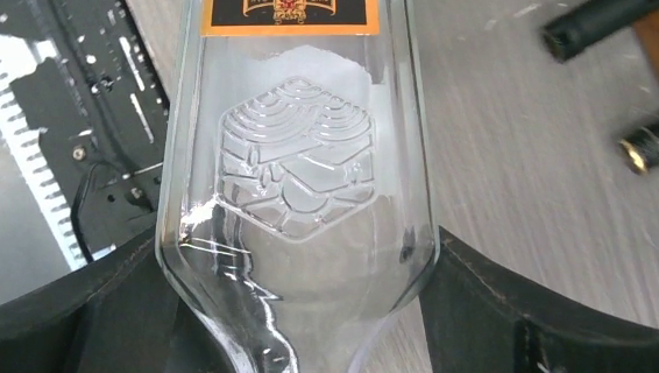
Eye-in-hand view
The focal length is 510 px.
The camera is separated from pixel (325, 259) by 111 millimeters.
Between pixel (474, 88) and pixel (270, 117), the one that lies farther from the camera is pixel (474, 88).
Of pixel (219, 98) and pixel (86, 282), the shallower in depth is pixel (86, 282).
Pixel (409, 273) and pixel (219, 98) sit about 60 millimeters from each other.
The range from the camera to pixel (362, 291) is 113 millimeters.
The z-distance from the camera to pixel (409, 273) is 117 millimeters.
